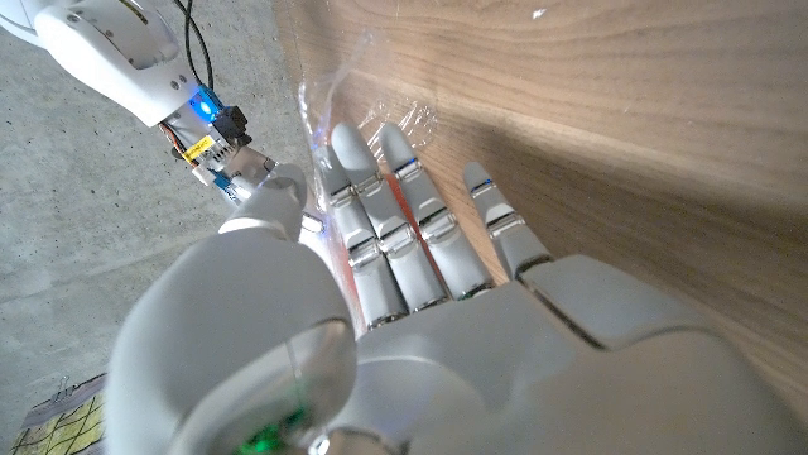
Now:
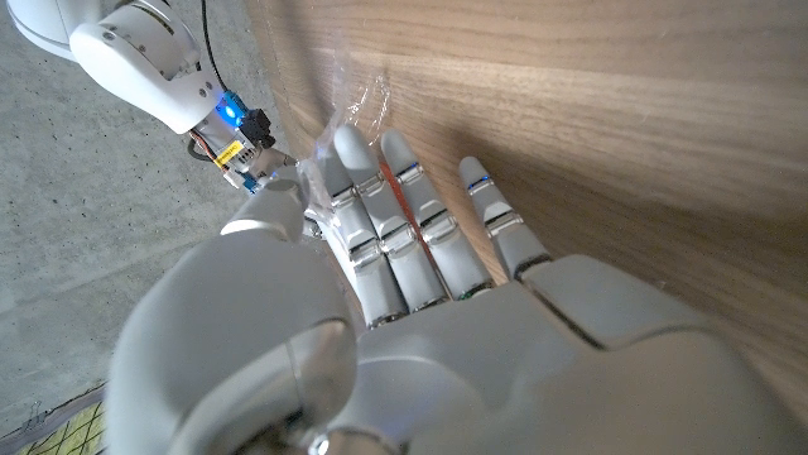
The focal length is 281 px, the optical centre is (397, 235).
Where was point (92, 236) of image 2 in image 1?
[123, 226]
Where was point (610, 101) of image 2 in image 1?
[590, 149]
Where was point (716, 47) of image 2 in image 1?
[662, 122]
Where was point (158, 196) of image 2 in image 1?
[184, 191]
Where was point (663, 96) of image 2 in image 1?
[627, 151]
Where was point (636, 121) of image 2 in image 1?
[609, 167]
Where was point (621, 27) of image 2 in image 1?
[598, 96]
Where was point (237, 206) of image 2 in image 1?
hidden
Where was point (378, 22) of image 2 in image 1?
[403, 55]
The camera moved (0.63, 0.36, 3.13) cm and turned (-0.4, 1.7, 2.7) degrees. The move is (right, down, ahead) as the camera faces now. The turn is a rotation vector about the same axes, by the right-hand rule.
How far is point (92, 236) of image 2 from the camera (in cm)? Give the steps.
In image 1: (123, 226)
Lens distortion: small
Corrected for the turn = (123, 226) rotated by (0.4, -1.7, -2.7) degrees = (106, 237)
Disparity in x = 106 - 92 = 14 px
Pixels from centre = 106 - 397 = -291 px
Depth = (focal length · move right - pixels from centre · move ahead) / disparity = (281 · 0.63 - (-291) · 3.13) / 14 = (177.03 - (-910.83)) / 14 = 1087.86 / 14 = 77.7 cm
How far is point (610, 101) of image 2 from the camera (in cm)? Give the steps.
In image 1: (590, 149)
Lens distortion: small, but non-square pixels can throw off triangulation
Depth by eye ≈ 10.7 cm
